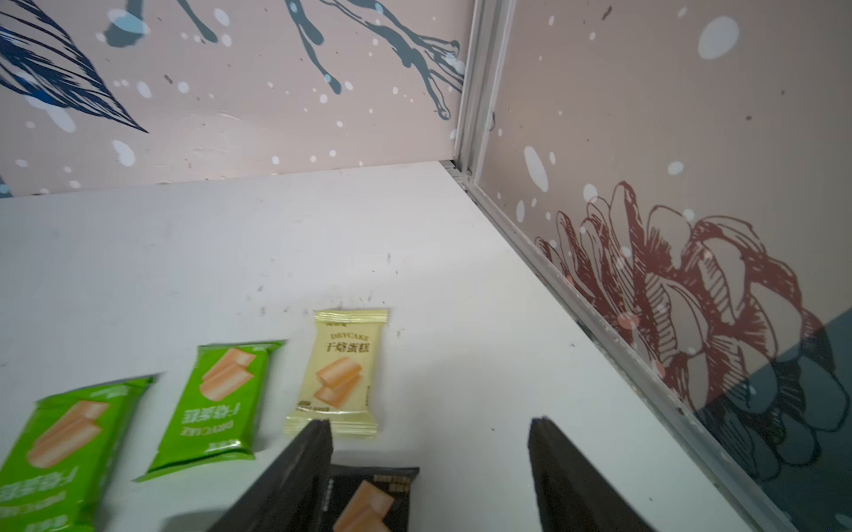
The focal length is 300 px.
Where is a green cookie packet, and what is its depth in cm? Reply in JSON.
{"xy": [208, 435], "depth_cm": 16.3}
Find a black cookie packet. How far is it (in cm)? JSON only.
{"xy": [368, 501], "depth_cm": 15.4}
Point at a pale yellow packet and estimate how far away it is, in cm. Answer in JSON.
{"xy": [338, 373], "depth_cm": 19.7}
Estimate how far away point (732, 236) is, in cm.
22.8
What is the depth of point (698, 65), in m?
0.23
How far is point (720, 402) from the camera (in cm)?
25.3
